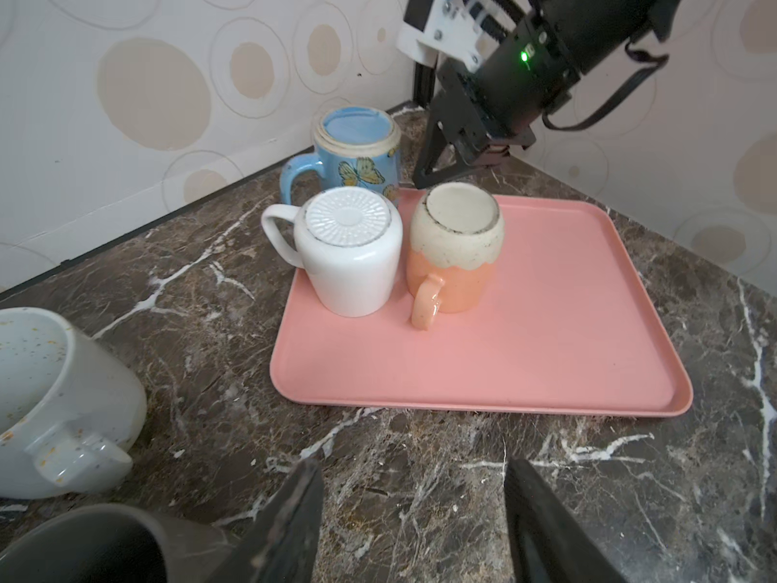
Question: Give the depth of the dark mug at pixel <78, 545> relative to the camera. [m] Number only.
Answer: 0.142

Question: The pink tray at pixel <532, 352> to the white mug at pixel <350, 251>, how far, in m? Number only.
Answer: 0.196

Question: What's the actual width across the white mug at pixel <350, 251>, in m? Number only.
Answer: 0.093

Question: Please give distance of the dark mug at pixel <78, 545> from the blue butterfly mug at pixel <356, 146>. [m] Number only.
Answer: 0.285

